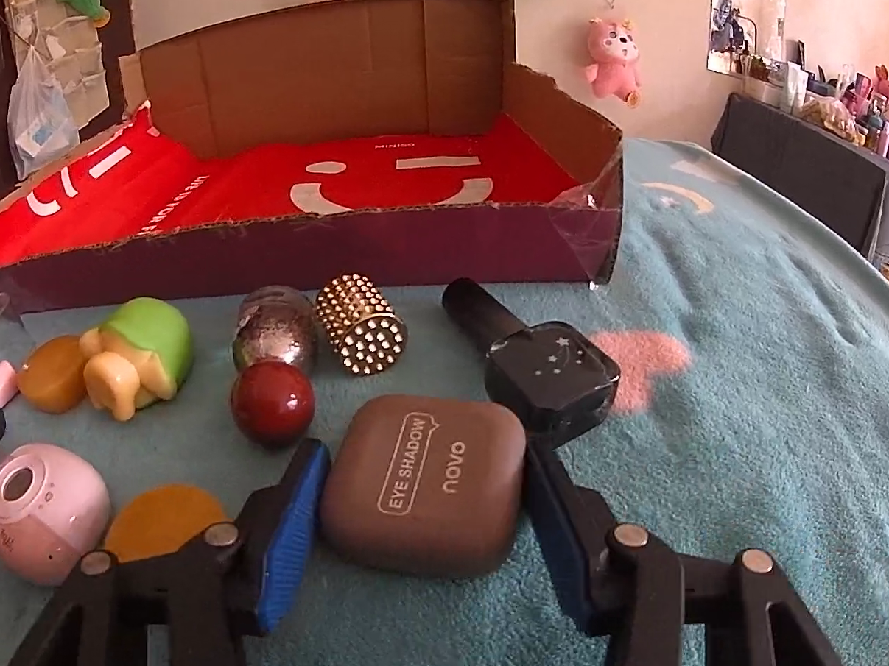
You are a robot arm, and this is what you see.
the gold studded cylinder at 367,336 depth: 5.9 inches.
physical length of the gold studded cylinder at 367,336: 1.5 inches.
breadth of the gold studded cylinder at 367,336: 0.9 inches.
direct distance the brown case at 424,483–the green toy at 138,356: 4.2 inches.
far object the brown case at 424,483 vs the green toy at 138,356: The green toy.
